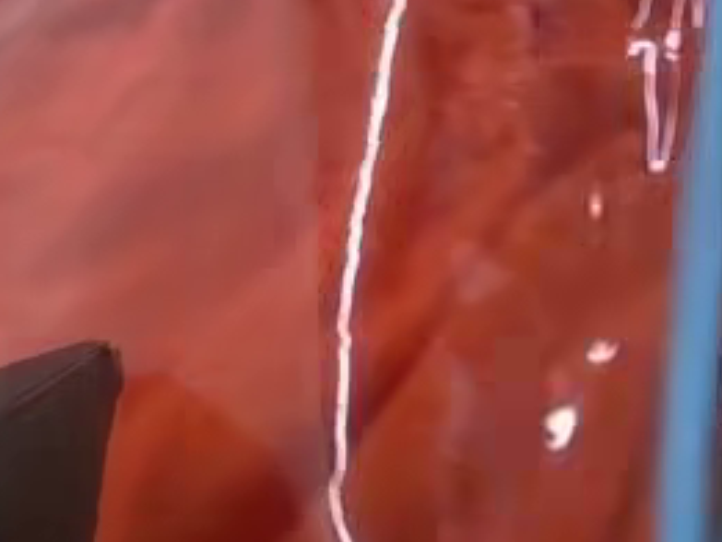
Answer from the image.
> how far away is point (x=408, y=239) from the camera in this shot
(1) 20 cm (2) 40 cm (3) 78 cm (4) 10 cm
(4) 10 cm
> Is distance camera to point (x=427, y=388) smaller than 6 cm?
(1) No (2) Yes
(1) No
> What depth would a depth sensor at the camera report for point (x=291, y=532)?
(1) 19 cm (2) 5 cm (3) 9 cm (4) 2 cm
(3) 9 cm
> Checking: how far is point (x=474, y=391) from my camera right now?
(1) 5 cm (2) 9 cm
(2) 9 cm
